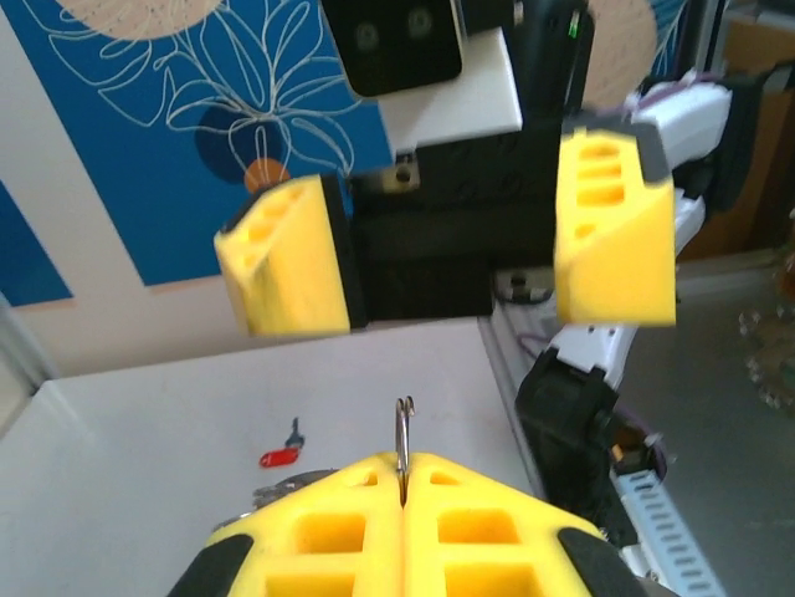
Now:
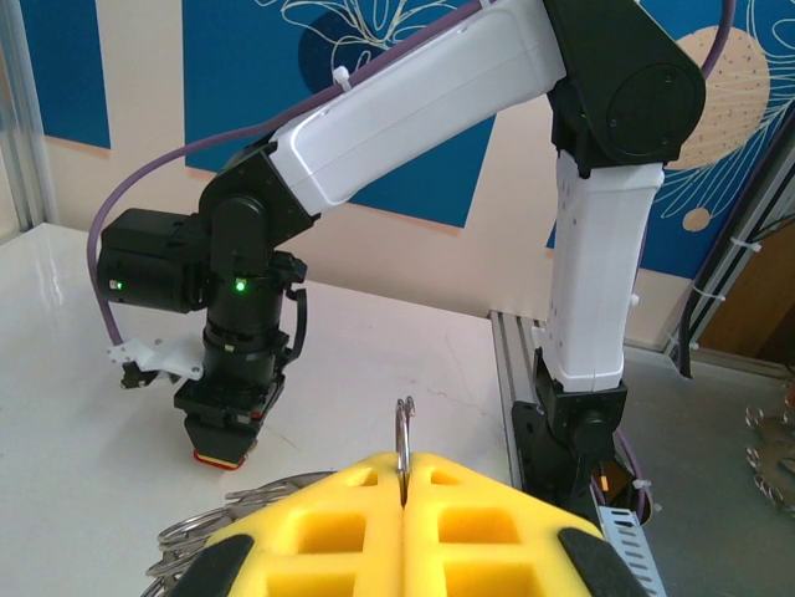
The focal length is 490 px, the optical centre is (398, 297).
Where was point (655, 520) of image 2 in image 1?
[673, 472]
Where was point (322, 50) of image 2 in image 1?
[219, 142]
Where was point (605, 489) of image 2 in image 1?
[620, 458]
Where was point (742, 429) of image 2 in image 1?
[739, 342]
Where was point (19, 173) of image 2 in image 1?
[6, 349]
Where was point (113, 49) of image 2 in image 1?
[36, 213]
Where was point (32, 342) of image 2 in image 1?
[75, 509]
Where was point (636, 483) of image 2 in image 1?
[647, 440]
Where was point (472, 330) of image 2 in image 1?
[460, 334]
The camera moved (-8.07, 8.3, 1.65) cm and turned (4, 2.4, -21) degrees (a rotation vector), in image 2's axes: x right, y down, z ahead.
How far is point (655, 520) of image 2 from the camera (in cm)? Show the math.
Same point in image 1: (673, 472)
Lens distortion: small
Without the rotation = (673, 472) rotated by (-4, -2.4, 21) degrees = (568, 593)
Shift in x = 568 - 655 = -87 px
Pixels from centre = 568 - 398 = 170 px
Depth = (focal length * move right - pixels from centre * move ahead) / shift = (490 * (-8.07) - 170 * 1.65) / (-87) = (-3954.3 - 280.5) / (-87) = -4234.8 / (-87) = 48.7 cm
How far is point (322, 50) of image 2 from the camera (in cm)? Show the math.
Same point in image 1: (219, 142)
Lens distortion: small
Without the rotation = (219, 142) rotated by (-4, -2.4, 21) degrees = (261, 120)
Shift in y = 120 - 50 = 70 px
Pixels from centre = 120 - 297 = -177 px
Depth = (focal length * move down - pixels from centre * move ahead) / shift = (490 * 8.3 - (-177) * 1.65) / 70 = (4067 - (-292.05)) / 70 = 4359.05 / 70 = 62.3 cm
